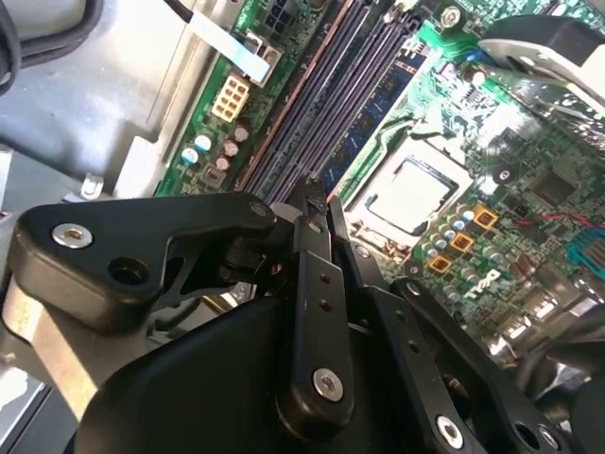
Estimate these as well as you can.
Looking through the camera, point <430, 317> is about 4.2 inches away.
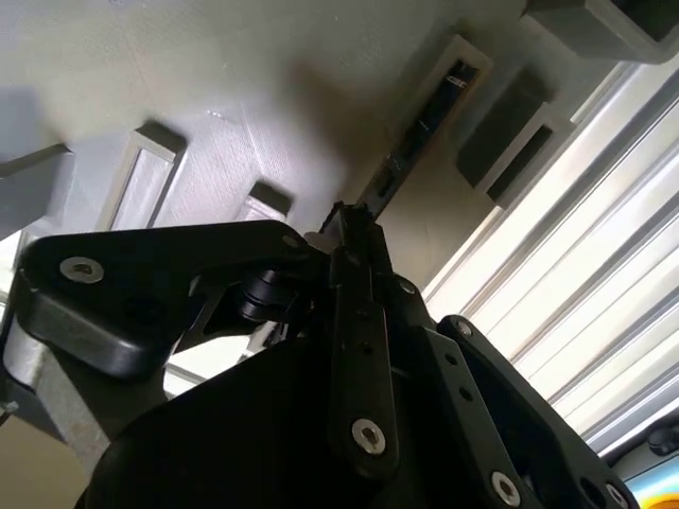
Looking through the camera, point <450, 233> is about 7.0 inches away.
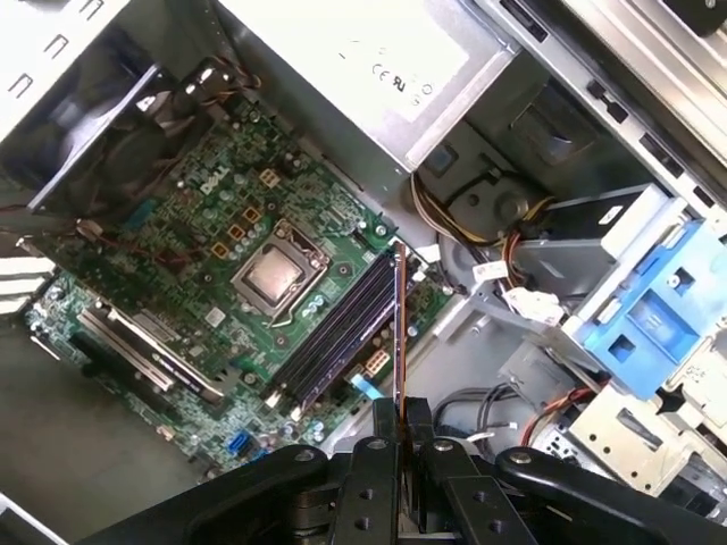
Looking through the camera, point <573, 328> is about 8.7 inches away.
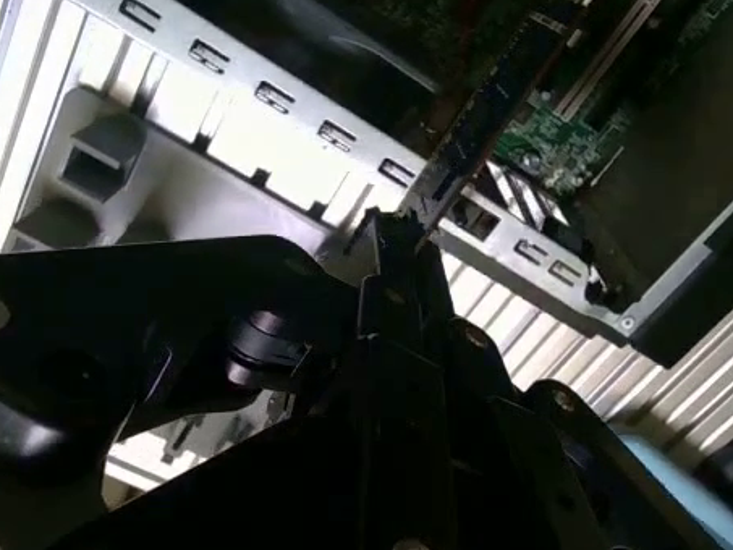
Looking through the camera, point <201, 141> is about 14.9 inches away.
